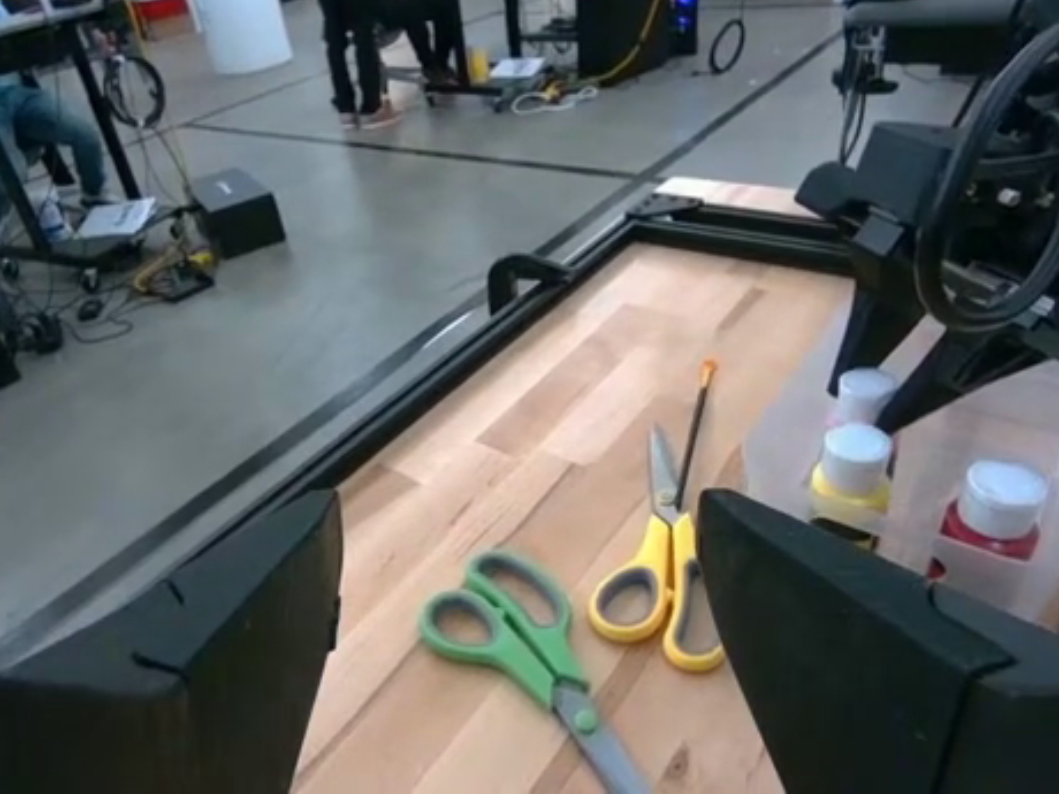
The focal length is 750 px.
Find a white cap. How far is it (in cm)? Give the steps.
Position in the image: (1004, 495)
Edges: (989, 537), (1014, 463)
Size in pixels = sqrt((1014 - 989)^2 + (537 - 463)^2) = 78 px
True size ≈ 3.3 cm
Distance from the camera = focal length * true size / size in pixels = 750 * 3.3 / 78 = 31.7 cm
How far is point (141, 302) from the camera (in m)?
3.052
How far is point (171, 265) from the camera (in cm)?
329.7
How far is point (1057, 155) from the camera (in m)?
0.273
